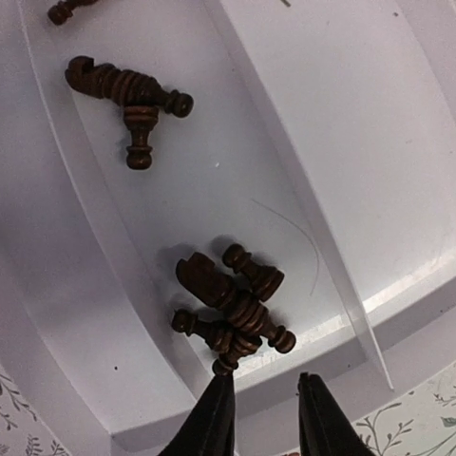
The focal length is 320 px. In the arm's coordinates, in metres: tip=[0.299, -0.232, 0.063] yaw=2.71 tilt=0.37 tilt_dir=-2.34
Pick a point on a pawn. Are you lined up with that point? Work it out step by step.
Pawn: at (265, 279)
Where the gripper would land: (254, 330)
Offset right in the picture ≈ 0.005 m
Offset up in the picture ≈ 0.023 m
Picture right, in the arm's axes = (cos(yaw), sin(yaw)) = (cos(2.71), sin(2.71)) = (-0.908, 0.418)
Picture up, in the arm's axes = (-sin(yaw), cos(yaw)) = (-0.418, -0.908)
Move = offset right × picture right + offset up × picture up = 0.005 × (-0.908, 0.418) + 0.023 × (-0.418, -0.908) = (-0.014, -0.019) m
Target = tip + move = (0.299, -0.232) + (-0.014, -0.019) = (0.285, -0.251) m
Distance to move = √((-0.014)² + (-0.019)²) = 0.024 m
Lined up (within 0.02 m)? 0.024 ≥ 0.02, so no
